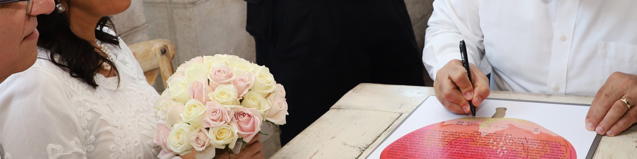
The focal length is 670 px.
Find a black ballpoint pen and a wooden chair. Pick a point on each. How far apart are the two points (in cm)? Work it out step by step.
Black ballpoint pen: pixel (468, 72), depth: about 110.8 cm
Wooden chair: pixel (155, 58), depth: about 143.4 cm
Offset in the image plane: about 60.0 cm
Depth offset = 143.4 - 110.8 = 32.6 cm
Distance = sqrt(offset in the image plane^2 + depth offset^2) = sqrt(60.0^2 + 32.6^2) = 68.3 cm
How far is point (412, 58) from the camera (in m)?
1.720
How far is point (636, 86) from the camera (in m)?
0.960
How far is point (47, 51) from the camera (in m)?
1.086
